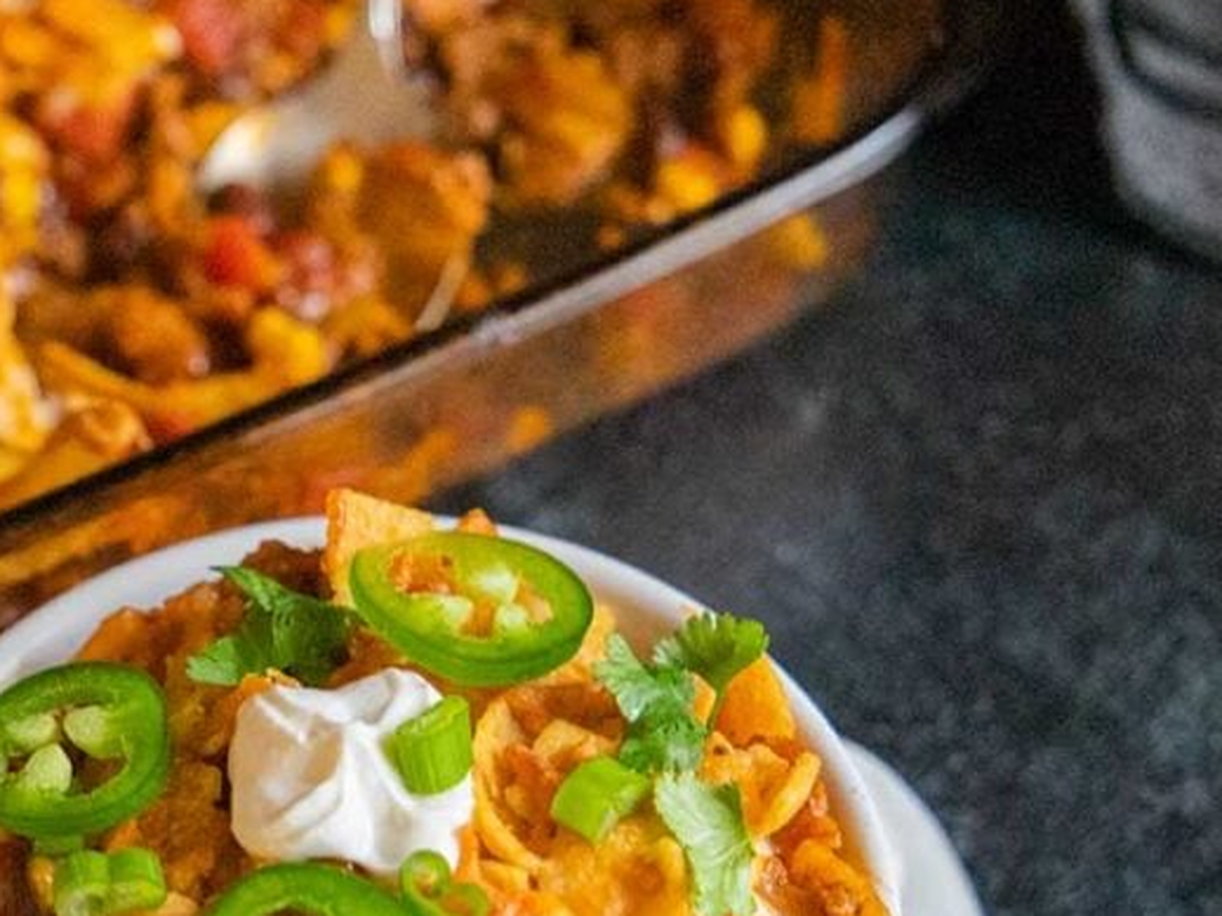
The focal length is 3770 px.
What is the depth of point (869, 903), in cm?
43.5
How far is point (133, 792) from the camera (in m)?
0.428
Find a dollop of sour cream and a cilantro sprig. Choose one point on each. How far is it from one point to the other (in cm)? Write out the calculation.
Dollop of sour cream: pixel (337, 778), depth ≈ 41.3 cm
Cilantro sprig: pixel (683, 749), depth ≈ 42.9 cm
Offset across the image ≈ 3.9 cm
Depth offset = 42.9 - 41.3 = 1.6 cm
Distance = √(offset across the image² + depth offset²) = √(3.9² + 1.6²) = 4.2 cm
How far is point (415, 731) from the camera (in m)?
0.416
